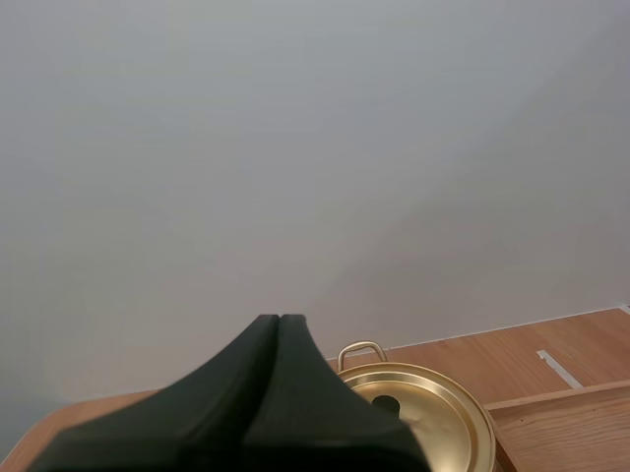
depth of the point at (387, 114)
Report lengths in m.
Answer: approximately 0.422 meters
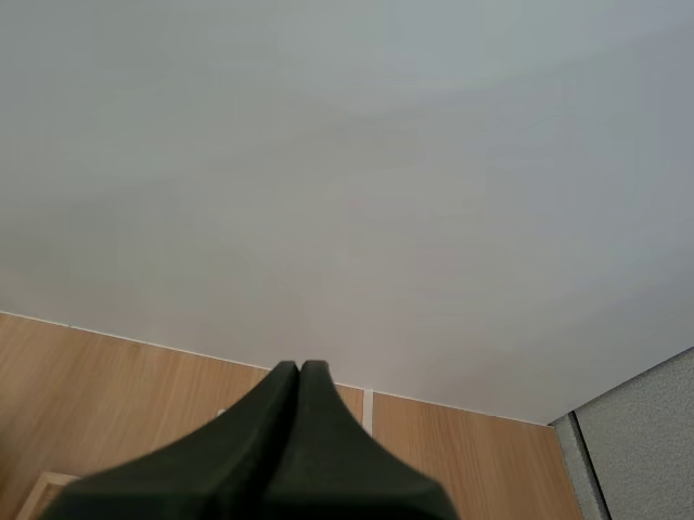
depth of the point at (531, 246)
Report lengths in m.
Answer: approximately 0.324 meters
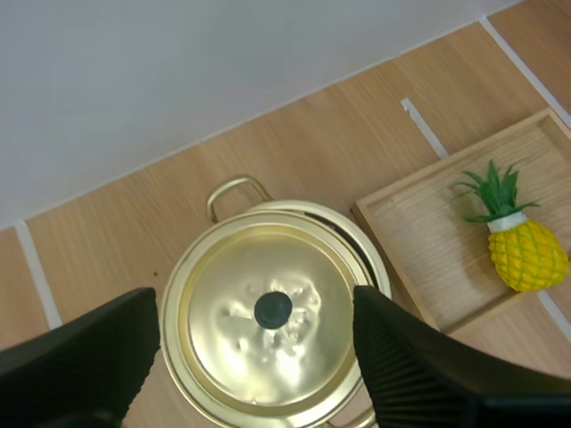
depth of the point at (303, 179)
Report lengths in m.
Answer: approximately 0.394 meters
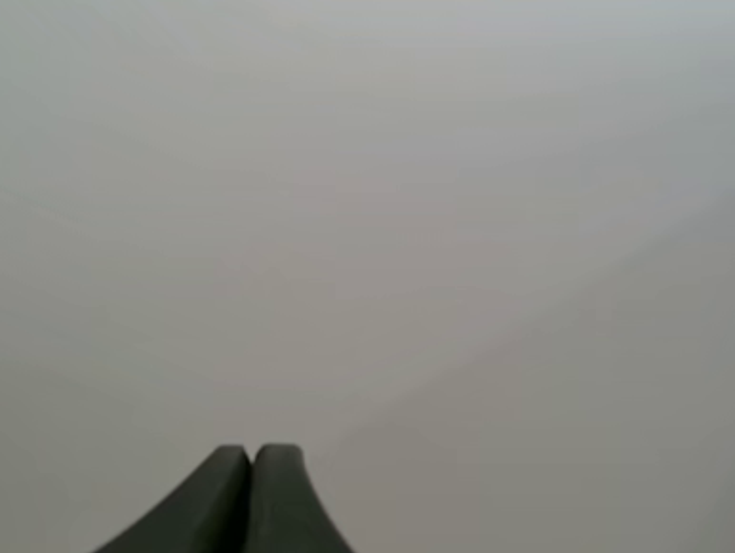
depth of the point at (364, 248)
Report lengths in m.
Answer: approximately 0.318 meters
